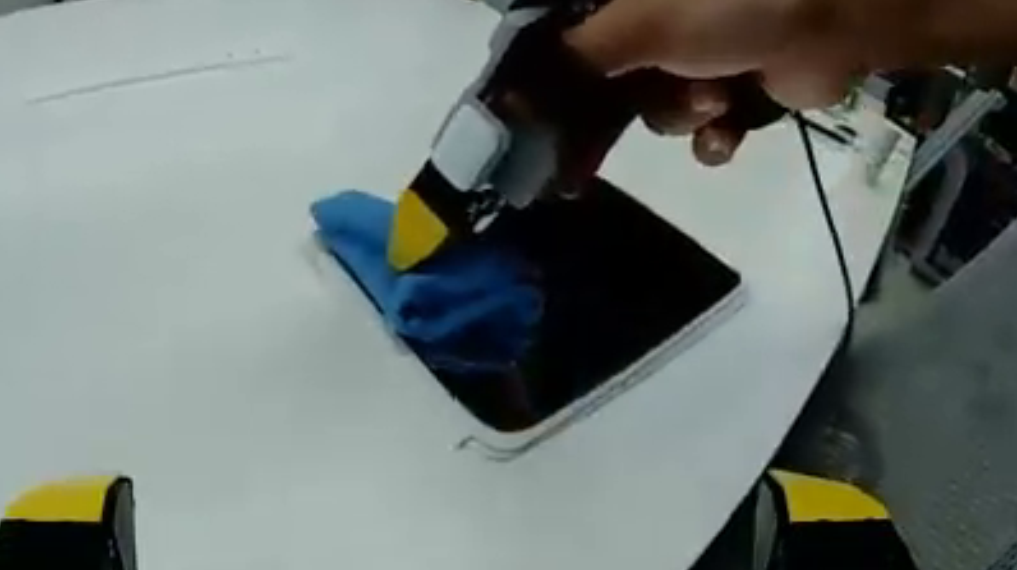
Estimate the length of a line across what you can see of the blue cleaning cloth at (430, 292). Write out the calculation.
True span ≈ 11.6 cm
Edges: (327, 249), (533, 335)
Span in pixels = √((533 − 327)² + (335 − 249)²) = 223 px
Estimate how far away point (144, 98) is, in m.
0.47
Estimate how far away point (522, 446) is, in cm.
21.2
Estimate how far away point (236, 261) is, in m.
0.29
